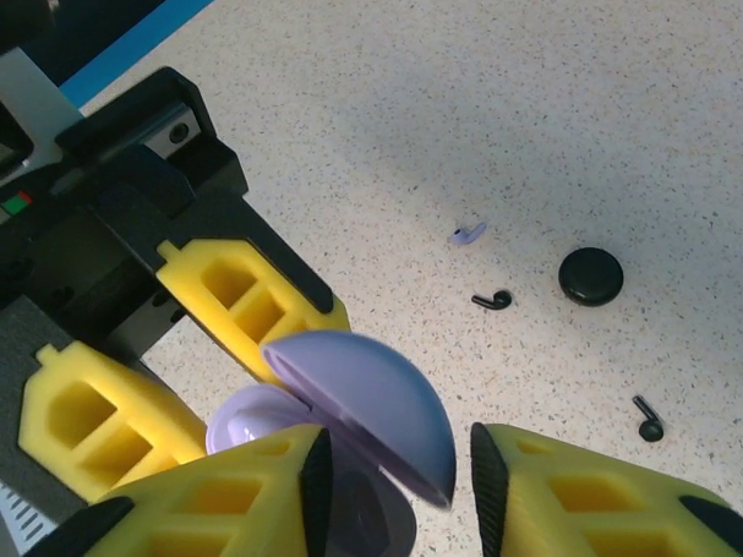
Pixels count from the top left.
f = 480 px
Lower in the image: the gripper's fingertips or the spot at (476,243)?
the gripper's fingertips
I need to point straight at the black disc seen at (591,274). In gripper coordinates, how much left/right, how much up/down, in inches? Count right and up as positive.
(6.1, -3.9)
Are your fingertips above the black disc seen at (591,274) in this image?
no
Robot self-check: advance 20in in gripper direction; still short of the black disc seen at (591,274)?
no
